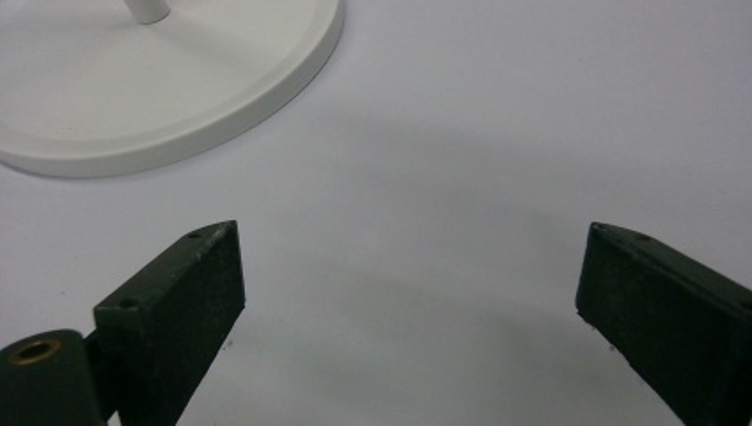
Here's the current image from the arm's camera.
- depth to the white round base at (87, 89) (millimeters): 172
